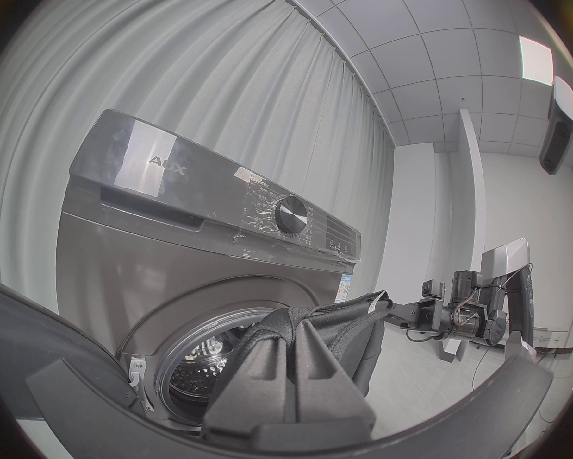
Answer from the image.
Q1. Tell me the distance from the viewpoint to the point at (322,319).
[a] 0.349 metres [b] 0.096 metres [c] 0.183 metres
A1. b

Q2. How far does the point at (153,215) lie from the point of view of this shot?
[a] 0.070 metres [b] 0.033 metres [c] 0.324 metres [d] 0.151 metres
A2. d

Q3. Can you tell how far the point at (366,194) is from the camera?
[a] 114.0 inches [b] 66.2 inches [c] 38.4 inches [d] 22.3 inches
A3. b

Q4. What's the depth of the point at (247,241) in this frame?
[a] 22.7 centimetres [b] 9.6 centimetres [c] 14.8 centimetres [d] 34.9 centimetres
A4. a

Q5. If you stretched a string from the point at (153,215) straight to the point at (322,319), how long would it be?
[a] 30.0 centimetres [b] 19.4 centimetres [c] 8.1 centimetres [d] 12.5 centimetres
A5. b

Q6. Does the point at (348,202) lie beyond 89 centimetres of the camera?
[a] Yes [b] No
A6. a

